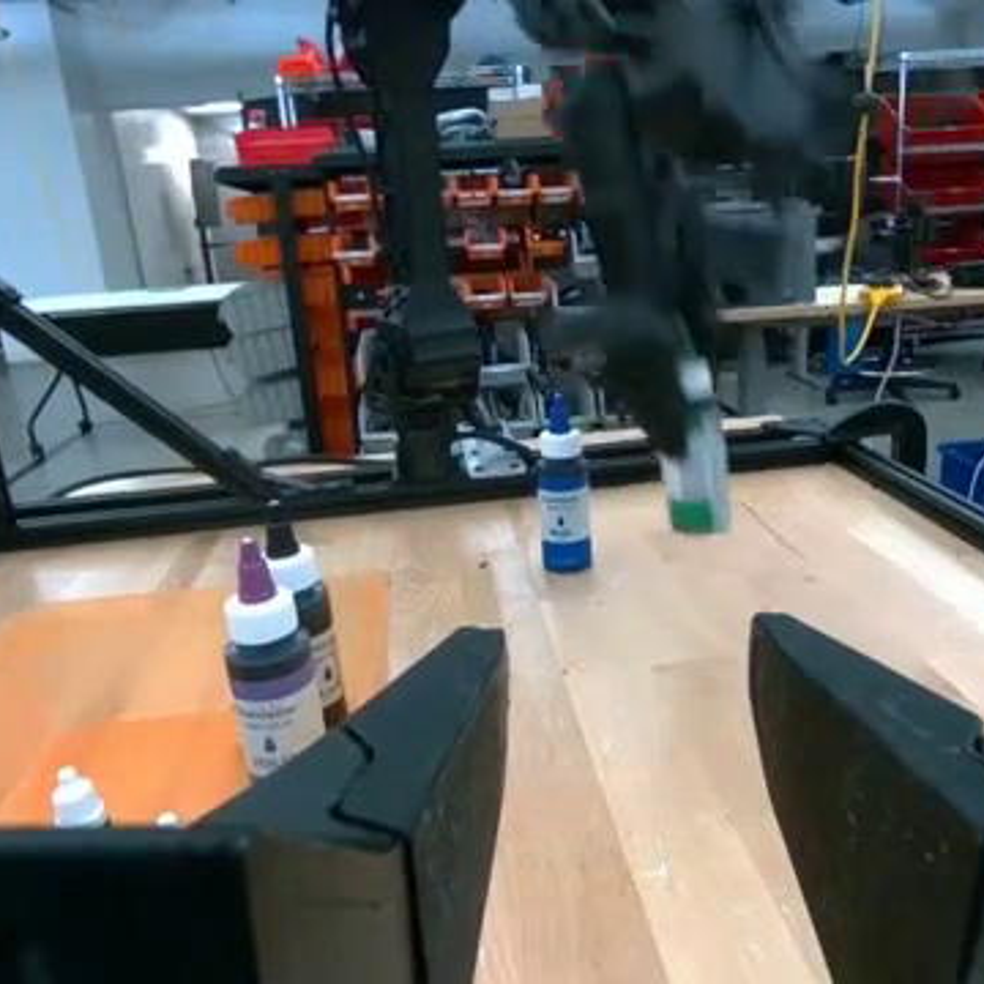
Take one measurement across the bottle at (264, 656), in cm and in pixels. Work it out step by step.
Actual size ≈ 3.3 cm
Edges: (228, 663), (309, 649)
Size in the image = √((309 - 228)² + (663 - 649)²) = 82 px
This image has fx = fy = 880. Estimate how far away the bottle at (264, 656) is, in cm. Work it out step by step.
Distance = focal length · actual size / size in the image = 880 · 3.3 / 82 = 35.4 cm
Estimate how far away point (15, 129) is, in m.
4.200
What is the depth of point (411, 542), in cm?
66.6
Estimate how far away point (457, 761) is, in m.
0.072
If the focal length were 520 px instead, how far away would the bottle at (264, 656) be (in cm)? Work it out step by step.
Distance = focal length · actual size / size in the image = 520 · 3.3 / 82 = 20.9 cm
